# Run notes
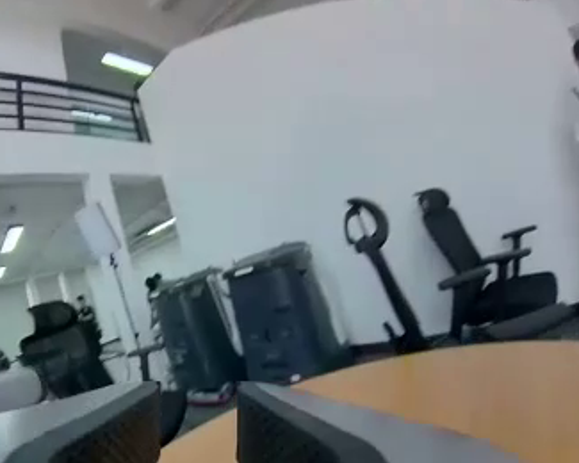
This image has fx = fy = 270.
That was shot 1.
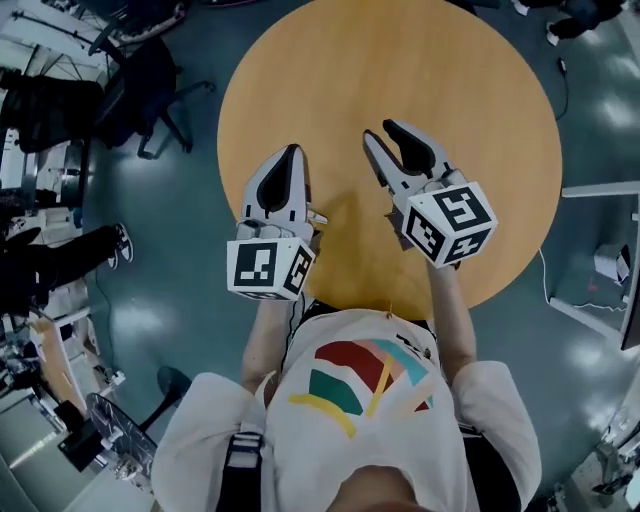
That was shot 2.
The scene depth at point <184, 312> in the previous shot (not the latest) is 1.97 metres.
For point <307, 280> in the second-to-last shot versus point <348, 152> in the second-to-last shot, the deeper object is point <348, 152> in the second-to-last shot.
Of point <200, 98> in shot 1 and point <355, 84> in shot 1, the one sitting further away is point <200, 98> in shot 1.
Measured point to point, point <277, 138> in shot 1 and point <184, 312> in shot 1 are 1.69 metres apart.
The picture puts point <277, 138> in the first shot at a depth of 2.35 metres.
